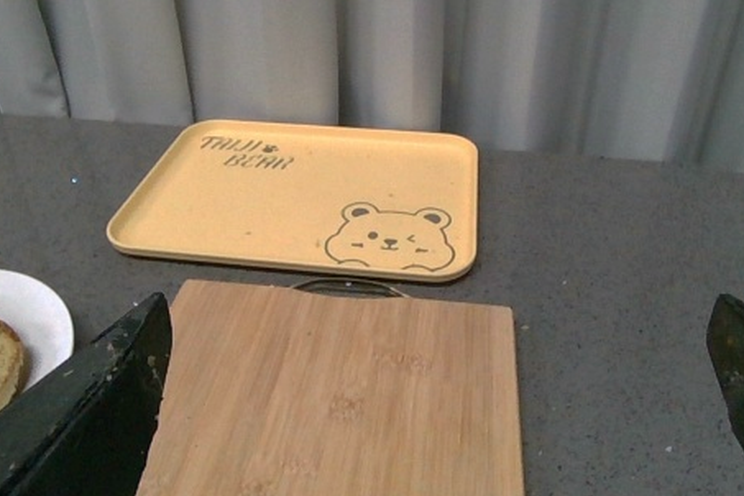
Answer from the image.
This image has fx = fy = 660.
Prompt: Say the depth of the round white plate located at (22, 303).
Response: ~44.7 cm

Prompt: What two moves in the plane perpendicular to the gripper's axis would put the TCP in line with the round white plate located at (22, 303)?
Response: Left 25.0 cm, down 23.7 cm

